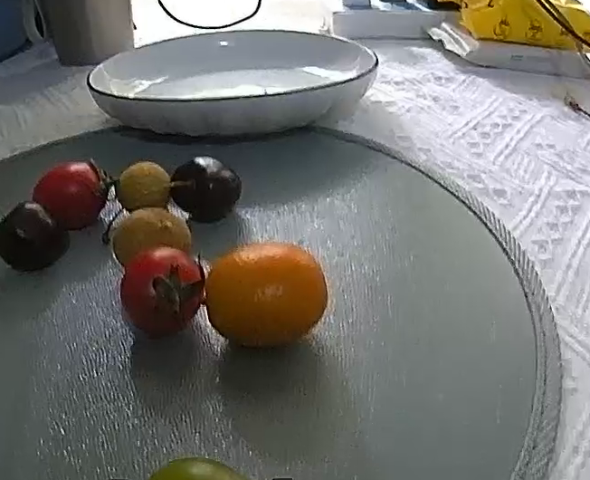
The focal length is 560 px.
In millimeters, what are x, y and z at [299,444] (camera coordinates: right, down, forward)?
(2, 54, 143)

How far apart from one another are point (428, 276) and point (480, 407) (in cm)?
6.0

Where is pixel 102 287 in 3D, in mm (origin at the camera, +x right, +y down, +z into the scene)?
(-71, 17, 197)

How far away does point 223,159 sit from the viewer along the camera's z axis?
279 mm

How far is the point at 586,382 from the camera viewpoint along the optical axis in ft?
0.54

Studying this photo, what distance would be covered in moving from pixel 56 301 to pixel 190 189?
6.9 centimetres

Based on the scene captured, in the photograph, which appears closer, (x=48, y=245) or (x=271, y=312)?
(x=271, y=312)

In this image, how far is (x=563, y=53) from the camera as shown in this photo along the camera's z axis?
0.41 m

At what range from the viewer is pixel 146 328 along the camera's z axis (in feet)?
0.55

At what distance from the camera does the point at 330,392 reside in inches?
6.20

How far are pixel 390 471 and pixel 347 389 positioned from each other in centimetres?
3.0

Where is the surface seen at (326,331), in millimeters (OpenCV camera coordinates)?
(10, 29, 178)

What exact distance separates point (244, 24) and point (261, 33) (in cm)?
14.7

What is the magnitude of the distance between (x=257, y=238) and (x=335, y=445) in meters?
0.10

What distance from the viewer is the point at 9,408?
15.0 centimetres

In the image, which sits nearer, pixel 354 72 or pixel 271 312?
pixel 271 312

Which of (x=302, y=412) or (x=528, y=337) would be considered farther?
(x=528, y=337)

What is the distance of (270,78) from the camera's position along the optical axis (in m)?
0.37

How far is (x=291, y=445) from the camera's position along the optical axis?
14.3 centimetres

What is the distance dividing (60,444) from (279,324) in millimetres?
72

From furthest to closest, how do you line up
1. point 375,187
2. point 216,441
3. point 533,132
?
point 533,132 > point 375,187 > point 216,441

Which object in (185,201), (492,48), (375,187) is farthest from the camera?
(492,48)

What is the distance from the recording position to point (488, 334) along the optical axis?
0.584 ft
